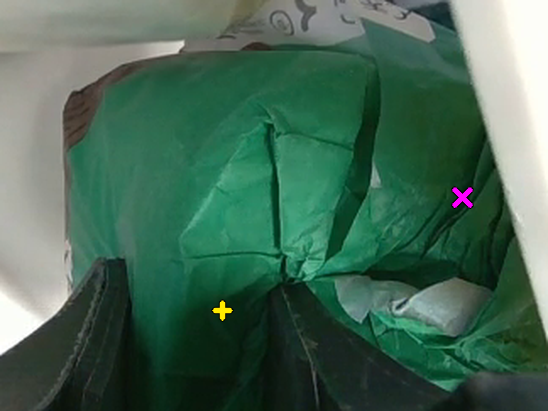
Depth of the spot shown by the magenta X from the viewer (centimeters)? 12.9 cm
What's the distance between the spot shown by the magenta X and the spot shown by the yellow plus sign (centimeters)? 5.1 cm
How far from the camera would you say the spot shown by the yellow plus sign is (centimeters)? 11.3 cm
